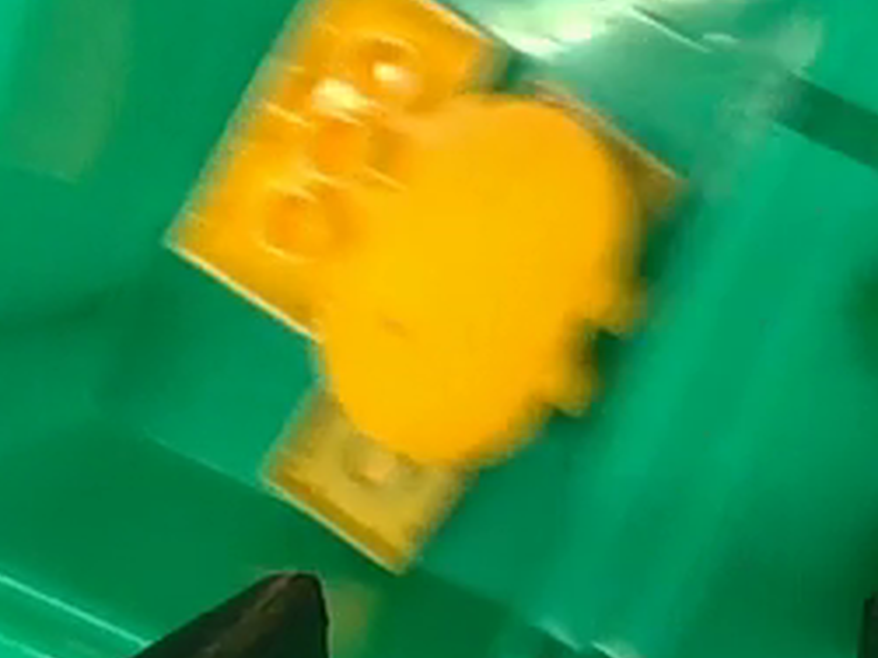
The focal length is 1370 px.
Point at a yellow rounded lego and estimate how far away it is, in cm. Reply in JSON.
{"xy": [480, 281], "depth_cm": 22.2}
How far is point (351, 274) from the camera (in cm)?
22.4
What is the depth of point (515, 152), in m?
0.218
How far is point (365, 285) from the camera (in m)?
0.225
